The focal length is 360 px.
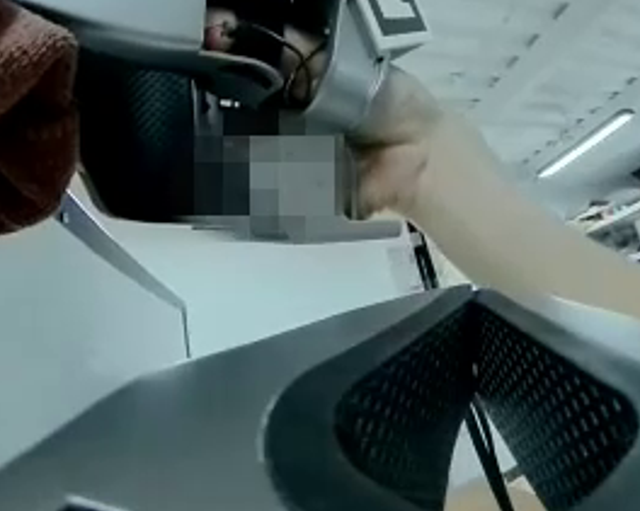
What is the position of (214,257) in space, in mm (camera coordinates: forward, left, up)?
(3126, 808, -40)

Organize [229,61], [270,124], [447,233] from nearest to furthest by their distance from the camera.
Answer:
[229,61] → [270,124] → [447,233]

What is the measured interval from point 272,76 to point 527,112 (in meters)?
3.24

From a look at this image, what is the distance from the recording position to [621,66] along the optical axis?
1.98 meters

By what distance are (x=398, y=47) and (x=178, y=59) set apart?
0.307ft

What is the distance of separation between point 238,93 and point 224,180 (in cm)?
3.7

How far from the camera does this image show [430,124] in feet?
0.57

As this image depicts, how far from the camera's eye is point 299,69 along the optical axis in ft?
0.47

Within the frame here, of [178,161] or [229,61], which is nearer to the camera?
[229,61]

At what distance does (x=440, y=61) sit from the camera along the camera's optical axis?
6.140 ft

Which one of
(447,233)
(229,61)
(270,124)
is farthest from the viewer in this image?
(447,233)

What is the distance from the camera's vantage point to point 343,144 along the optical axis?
16.3 cm

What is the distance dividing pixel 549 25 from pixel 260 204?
2254 mm

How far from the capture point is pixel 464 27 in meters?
1.57

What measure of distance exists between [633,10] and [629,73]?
1.01 metres

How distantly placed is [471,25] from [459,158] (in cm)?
189.3

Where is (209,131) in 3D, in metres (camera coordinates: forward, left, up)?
(0.163, 0.050, 0.050)

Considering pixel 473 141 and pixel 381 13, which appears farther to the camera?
pixel 473 141

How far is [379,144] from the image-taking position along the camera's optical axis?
0.18 metres

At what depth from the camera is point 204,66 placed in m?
0.14

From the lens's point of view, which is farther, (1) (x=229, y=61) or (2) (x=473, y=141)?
(2) (x=473, y=141)

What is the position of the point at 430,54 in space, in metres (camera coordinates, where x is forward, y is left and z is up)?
(1.799, -0.565, 1.112)

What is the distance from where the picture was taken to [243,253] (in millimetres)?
3173
